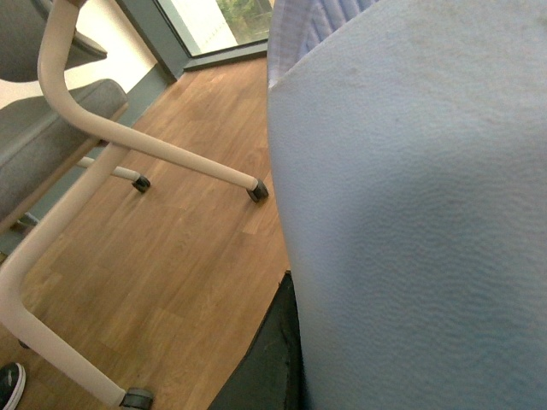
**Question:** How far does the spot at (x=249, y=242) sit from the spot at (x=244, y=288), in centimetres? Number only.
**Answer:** 12.4

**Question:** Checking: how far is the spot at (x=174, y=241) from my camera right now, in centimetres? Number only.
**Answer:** 93.1

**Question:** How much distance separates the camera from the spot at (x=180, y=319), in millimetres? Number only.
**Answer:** 741

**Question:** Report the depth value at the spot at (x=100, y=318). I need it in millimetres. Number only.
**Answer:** 844

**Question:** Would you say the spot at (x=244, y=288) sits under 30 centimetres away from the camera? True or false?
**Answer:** False

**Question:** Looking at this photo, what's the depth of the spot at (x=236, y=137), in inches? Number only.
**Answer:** 44.1

